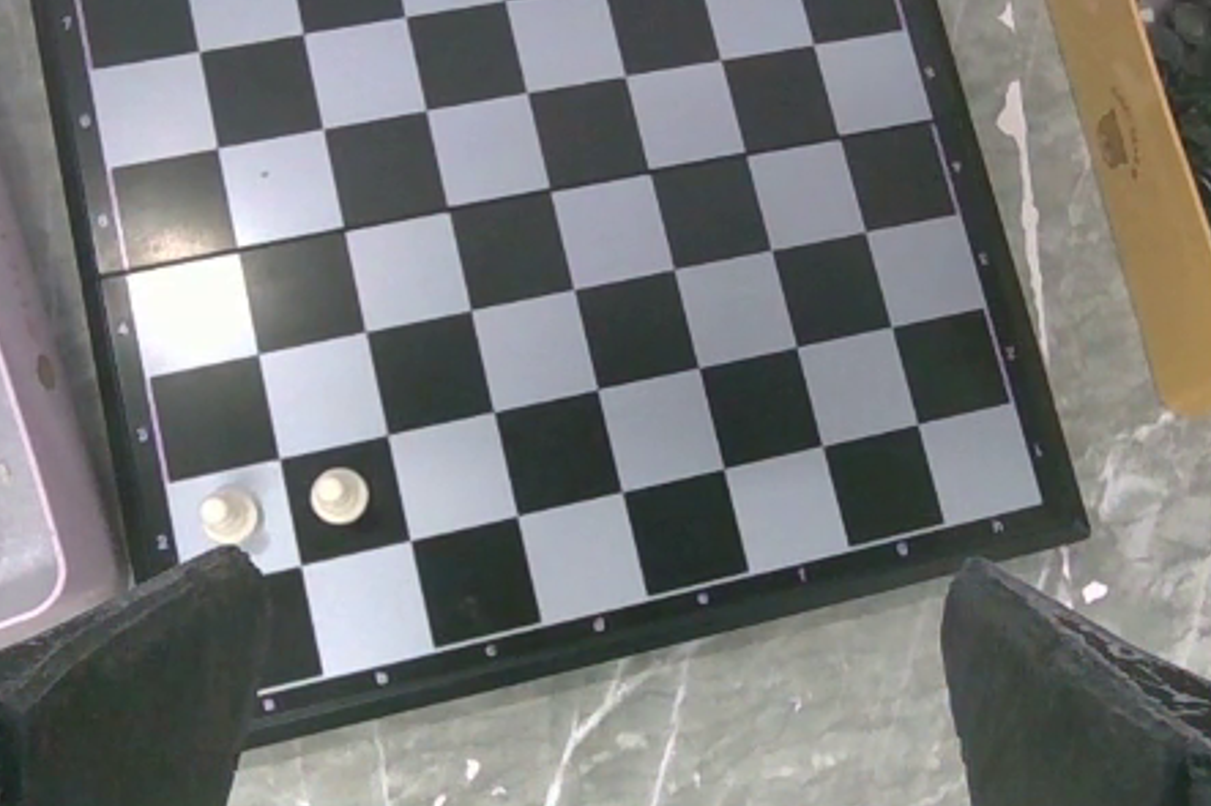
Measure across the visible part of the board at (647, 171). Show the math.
Actual size ≈ 27.9 cm
Endpoints: (92, 305), (961, 96)
Apparent size = √((961 - 92)² + (305 - 96)²) = 894 px
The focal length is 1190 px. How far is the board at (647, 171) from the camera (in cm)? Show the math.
Depth = focal length × actual size / apparent size = 1190 × 27.9 / 894 = 37.1 cm
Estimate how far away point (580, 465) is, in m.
0.35
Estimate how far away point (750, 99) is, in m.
0.38
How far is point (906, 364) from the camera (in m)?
0.37
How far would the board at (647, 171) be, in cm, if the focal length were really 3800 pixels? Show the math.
Depth = focal length × actual size / apparent size = 3800 × 27.9 / 894 = 118.6 cm
